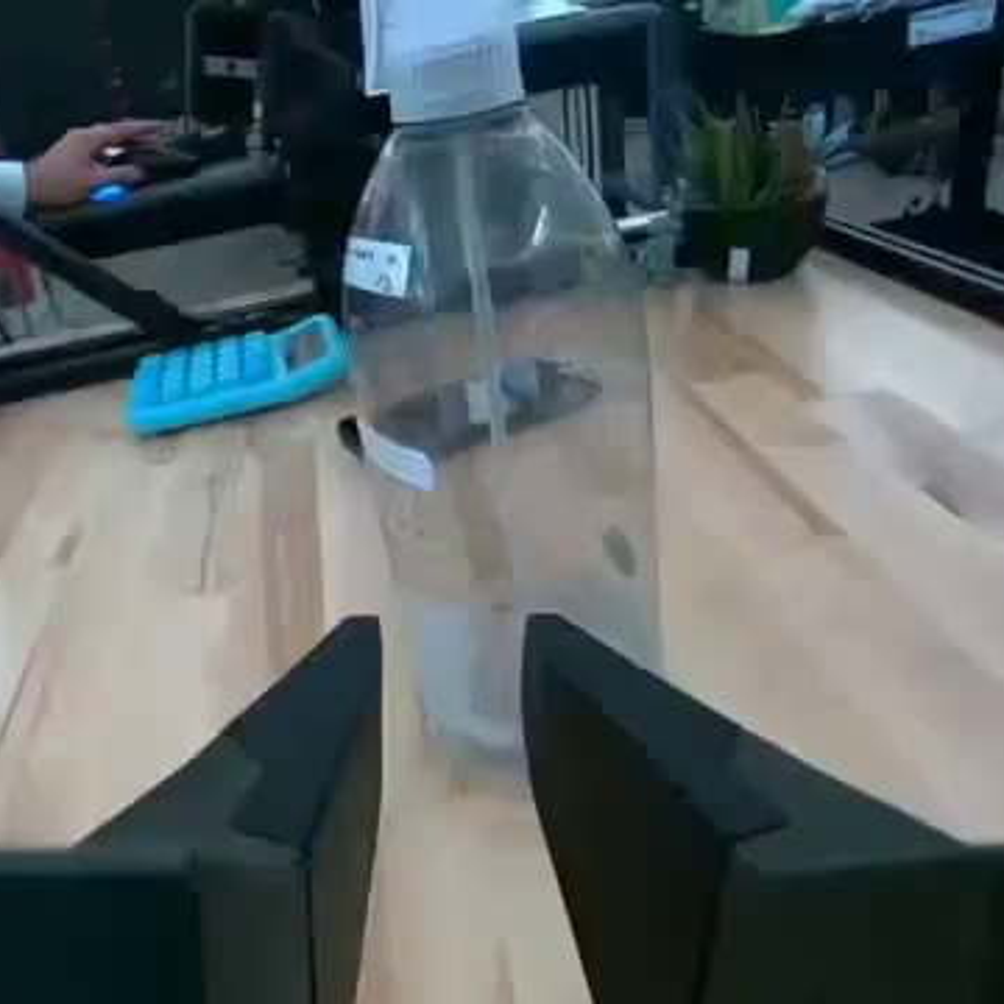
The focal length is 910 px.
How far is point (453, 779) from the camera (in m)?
0.305
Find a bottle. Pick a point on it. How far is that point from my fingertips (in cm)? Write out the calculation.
Where the fingertips would meet: at (459, 658), depth ≈ 10.9 cm
Bottle: at (495, 288), depth ≈ 21.8 cm
Ahead = object depth - fingertip depth = 21.8 - 10.9 = 10.9 cm
Right of the fingertips ≈ 1.9 cm
Down from the fingertips ≈ -7.1 cm
Distance = √(ahead² + right² + down²) = √(10.9² + 1.9² + (-7.1)²) = 13.1 cm
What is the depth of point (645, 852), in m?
0.071
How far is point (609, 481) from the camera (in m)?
0.241
